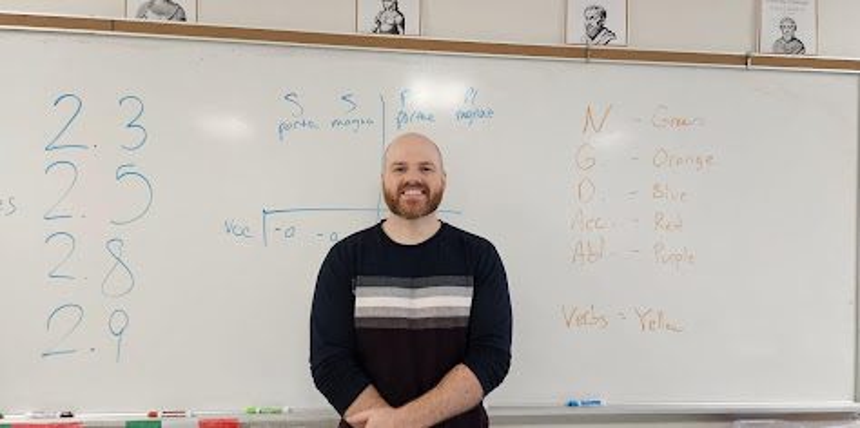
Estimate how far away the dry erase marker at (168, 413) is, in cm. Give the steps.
Edge pixels: (146, 414), (189, 414)
Actual size across the line of sight ~ 11.3 cm
Size in the image = 189 - 146 = 43 px
Focal length ~ 670 px
Depth = focal length * actual size / size in the image = 670 * 11.3 / 43 = 176.1 cm
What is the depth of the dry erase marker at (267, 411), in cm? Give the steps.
Edge pixels: (244, 410), (290, 410)
Actual size across the line of sight ~ 12.3 cm
Size in the image = 290 - 244 = 46 px
Depth = focal length * actual size / size in the image = 670 * 12.3 / 46 = 179.2 cm
